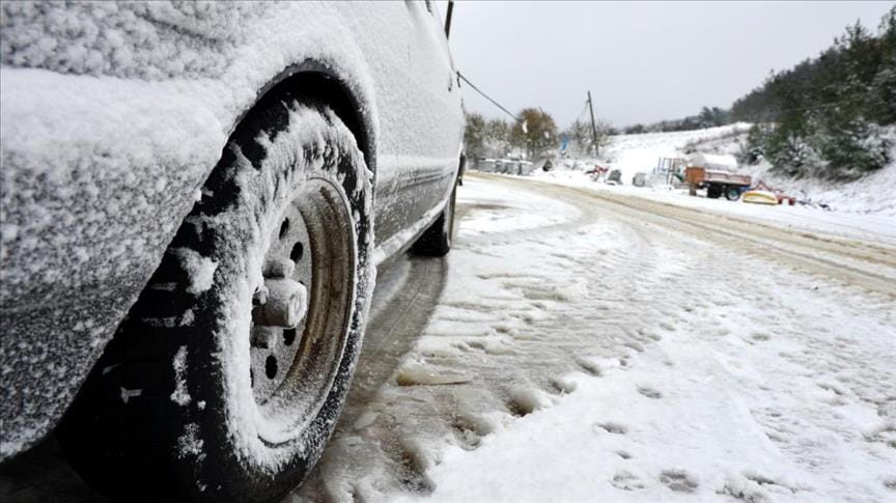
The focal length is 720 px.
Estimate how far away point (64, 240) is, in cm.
91.1
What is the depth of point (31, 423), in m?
0.978
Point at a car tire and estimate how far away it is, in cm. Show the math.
Position in the image: (439, 231)
Edge pixels: (426, 255), (456, 184)
Apparent span = sqrt((456 - 426)^2 + (255 - 184)^2) = 77 px
Real span ≈ 48.0 cm
Depth = focal length * real span / apparent span = 720 * 48.0 / 77 = 448.8 cm
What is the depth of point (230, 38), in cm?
110.7
